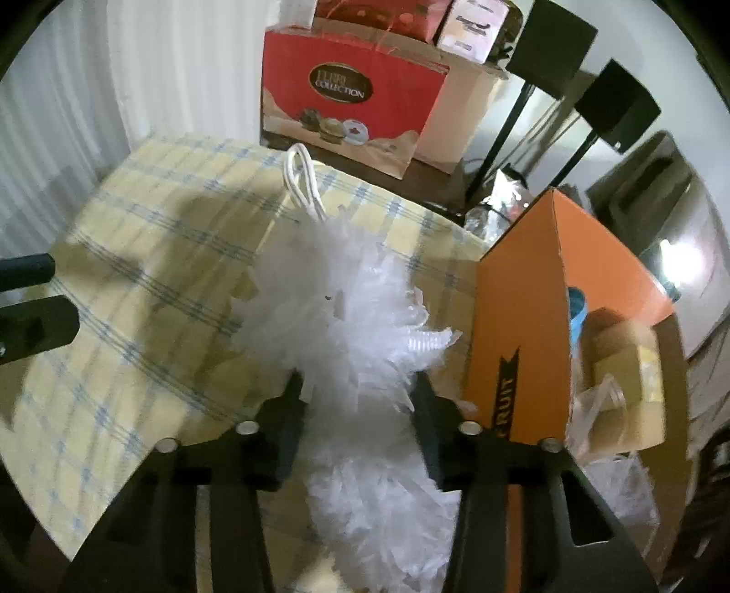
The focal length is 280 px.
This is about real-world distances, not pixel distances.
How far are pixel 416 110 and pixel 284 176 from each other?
0.305 meters

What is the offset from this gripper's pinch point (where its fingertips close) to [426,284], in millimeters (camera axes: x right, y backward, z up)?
(47, -63, 49)

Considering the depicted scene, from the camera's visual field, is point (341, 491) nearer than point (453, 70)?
Yes

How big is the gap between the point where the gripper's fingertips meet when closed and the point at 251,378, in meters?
0.061

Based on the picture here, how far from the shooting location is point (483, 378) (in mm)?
145

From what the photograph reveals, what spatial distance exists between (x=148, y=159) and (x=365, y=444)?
308 millimetres

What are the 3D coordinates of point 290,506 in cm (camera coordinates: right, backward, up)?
(-3.5, -11.6, -10.7)

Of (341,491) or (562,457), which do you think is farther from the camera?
(341,491)

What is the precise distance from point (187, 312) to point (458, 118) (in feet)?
1.773

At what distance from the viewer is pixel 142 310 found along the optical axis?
0.465 feet

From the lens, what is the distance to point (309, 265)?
0.117 meters

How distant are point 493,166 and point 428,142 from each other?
38.3 centimetres

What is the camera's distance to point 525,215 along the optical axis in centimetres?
15.4

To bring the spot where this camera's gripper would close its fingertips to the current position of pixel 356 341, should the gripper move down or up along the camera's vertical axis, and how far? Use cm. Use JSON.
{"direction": "up", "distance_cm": 2.3}

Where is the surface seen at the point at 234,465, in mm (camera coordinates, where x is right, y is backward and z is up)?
(-33, -61, -44)

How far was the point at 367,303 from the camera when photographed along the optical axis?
0.107 metres

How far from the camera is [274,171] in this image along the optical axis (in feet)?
0.686

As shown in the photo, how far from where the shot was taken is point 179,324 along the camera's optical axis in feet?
0.475

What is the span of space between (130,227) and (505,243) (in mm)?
283

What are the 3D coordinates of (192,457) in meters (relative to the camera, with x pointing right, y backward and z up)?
(-0.048, -0.062, -0.045)

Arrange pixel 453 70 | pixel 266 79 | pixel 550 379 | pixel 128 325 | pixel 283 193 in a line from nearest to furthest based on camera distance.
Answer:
pixel 550 379 < pixel 128 325 < pixel 283 193 < pixel 453 70 < pixel 266 79

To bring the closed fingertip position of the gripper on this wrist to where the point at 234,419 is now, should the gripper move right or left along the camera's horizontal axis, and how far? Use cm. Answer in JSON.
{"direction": "left", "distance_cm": 6.7}

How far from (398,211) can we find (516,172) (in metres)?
0.721

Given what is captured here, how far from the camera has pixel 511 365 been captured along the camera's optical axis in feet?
0.398

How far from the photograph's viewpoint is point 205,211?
18.1 centimetres

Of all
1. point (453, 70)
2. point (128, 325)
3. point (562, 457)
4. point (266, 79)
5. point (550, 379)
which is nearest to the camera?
point (562, 457)

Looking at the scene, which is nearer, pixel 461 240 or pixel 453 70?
pixel 461 240
